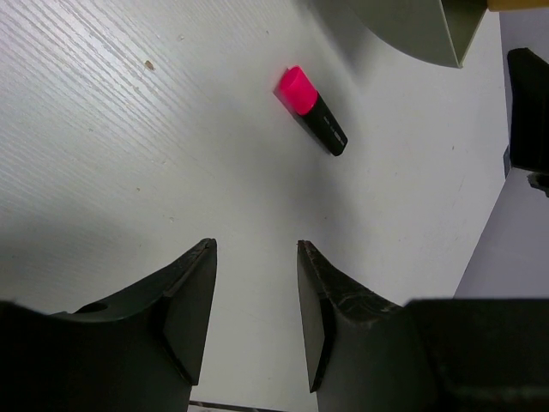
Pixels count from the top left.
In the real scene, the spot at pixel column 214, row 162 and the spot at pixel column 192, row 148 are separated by 2.2cm, point to point.
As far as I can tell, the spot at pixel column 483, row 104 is 61.2cm from the camera.
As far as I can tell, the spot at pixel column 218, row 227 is 27.9cm from the camera.
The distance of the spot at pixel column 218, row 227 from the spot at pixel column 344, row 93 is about 18.9cm.
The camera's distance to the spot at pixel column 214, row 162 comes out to 26.0cm.
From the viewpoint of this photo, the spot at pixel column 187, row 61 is 22.5cm away.
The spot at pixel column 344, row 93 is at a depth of 34.1cm.
